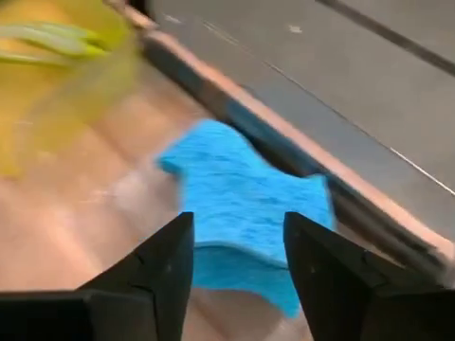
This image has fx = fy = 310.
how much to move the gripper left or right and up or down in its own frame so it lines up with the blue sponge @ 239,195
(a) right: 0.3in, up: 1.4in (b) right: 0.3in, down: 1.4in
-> b
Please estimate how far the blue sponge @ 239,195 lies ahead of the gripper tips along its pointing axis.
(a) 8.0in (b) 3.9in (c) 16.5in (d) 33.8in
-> b
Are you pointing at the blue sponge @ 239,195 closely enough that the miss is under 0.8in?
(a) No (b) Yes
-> a
